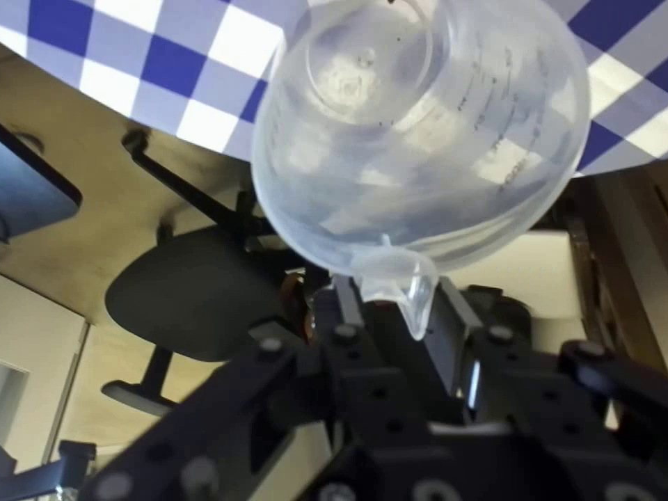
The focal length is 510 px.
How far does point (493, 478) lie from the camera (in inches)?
3.47

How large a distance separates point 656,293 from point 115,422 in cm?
231.8

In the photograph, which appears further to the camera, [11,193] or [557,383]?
[11,193]

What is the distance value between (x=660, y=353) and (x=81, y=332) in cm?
217.1

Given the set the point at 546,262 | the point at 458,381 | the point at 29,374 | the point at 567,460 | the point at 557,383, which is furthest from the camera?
the point at 29,374

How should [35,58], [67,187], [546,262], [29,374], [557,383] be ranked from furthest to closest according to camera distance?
[29,374] → [546,262] → [67,187] → [35,58] → [557,383]

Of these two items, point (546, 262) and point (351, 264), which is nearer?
point (351, 264)

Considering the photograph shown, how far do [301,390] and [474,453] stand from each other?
0.041 meters

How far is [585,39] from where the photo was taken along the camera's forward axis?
0.377 meters

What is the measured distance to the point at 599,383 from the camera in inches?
4.70

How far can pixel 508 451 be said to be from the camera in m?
0.096

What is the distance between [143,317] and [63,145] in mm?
574

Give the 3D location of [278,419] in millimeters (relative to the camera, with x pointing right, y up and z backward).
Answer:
(-13, -39, -117)

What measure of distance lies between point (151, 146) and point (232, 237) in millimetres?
536

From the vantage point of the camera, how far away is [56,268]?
1.920 metres

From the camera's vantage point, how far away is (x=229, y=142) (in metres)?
0.444

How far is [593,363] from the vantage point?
12.3 centimetres

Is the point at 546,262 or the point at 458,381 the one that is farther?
the point at 546,262

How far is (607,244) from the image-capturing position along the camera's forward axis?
39.01 inches

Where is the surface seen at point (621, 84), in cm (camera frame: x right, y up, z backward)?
(22.0, 12.8, -41.2)

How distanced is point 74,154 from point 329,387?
4.988 feet

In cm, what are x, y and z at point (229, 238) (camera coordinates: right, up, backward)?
(-22.6, 2.6, -109.1)

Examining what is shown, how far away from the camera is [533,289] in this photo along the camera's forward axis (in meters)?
1.112
